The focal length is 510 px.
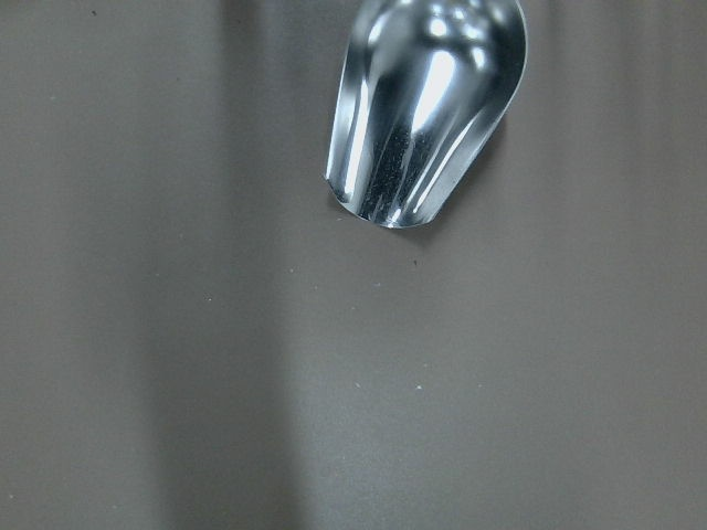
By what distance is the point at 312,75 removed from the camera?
0.32 m

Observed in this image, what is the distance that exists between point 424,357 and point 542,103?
17.7 centimetres

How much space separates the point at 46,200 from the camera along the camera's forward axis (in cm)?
31.5

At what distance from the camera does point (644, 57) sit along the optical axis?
1.051ft

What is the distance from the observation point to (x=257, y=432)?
323 millimetres

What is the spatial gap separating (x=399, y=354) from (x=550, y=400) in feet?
0.34

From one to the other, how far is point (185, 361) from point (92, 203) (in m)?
0.11

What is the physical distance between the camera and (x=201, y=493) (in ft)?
1.06

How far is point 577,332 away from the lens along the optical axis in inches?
12.84

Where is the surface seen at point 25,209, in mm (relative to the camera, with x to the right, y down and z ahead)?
(-203, -33, 315)

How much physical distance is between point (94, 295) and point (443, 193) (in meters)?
0.23

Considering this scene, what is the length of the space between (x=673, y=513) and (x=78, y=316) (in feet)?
1.32

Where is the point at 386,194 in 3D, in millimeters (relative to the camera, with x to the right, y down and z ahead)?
(20, -42, 312)

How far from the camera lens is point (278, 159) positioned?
317 millimetres

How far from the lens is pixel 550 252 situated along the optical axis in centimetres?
32.4

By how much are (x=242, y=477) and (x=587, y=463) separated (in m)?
0.22

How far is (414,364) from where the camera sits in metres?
0.32

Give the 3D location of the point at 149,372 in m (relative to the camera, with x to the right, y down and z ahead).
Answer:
(-0.128, 0.069, 0.320)
